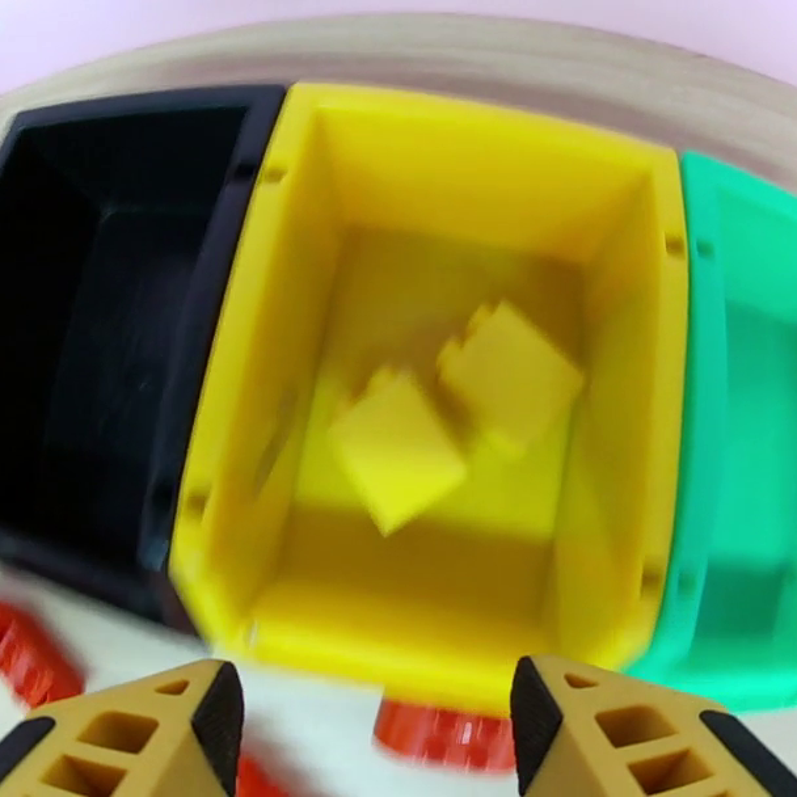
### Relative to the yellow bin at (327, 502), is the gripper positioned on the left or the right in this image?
Right.

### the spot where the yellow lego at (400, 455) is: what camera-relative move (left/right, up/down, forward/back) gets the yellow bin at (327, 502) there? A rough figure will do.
2 centimetres right; 2 centimetres up; 5 centimetres back.

